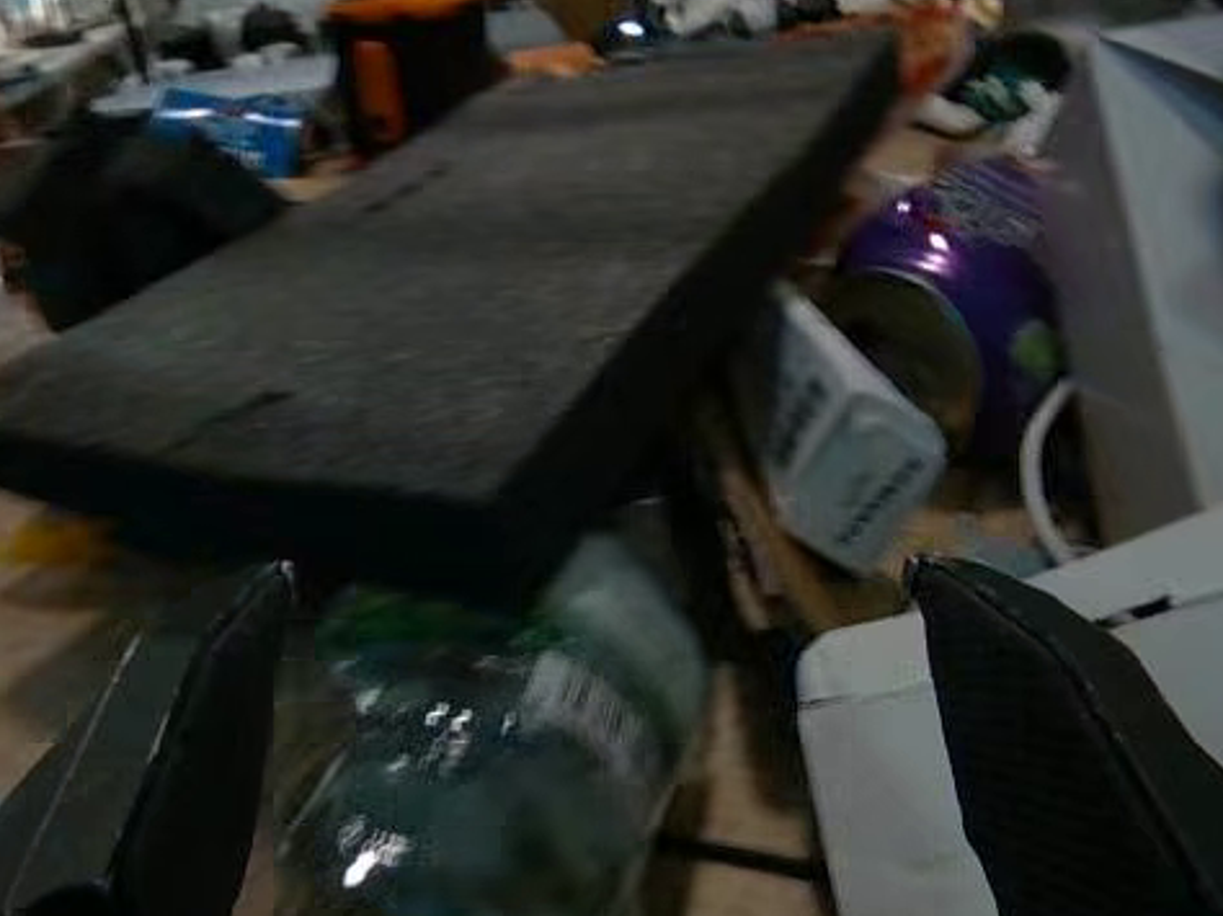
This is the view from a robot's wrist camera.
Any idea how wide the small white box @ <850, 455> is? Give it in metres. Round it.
0.03 metres
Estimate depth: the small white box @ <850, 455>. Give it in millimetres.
Close to 192 millimetres.
